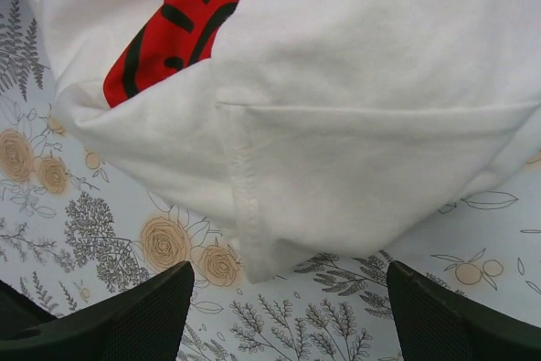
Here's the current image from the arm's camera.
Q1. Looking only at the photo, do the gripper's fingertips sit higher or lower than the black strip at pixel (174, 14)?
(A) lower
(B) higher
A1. (A)

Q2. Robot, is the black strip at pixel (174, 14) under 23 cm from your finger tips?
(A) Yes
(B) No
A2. (A)

